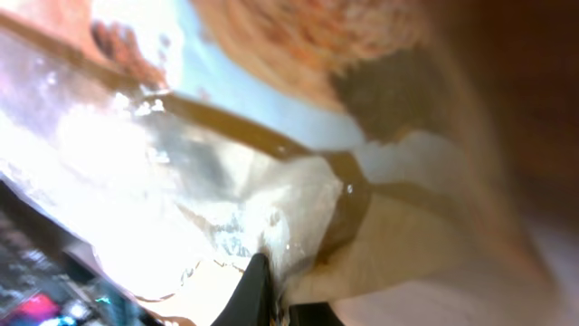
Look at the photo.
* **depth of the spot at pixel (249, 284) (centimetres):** 7
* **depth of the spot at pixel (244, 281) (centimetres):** 7
